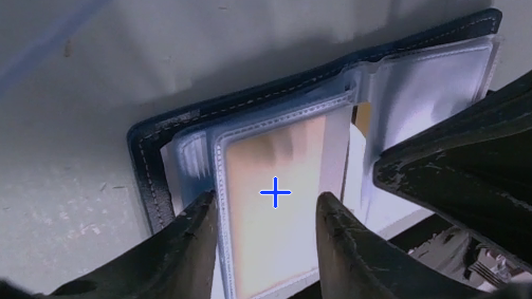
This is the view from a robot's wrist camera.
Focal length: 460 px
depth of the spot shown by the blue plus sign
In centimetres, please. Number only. 16.5
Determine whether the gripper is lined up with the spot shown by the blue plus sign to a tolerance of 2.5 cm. Yes.
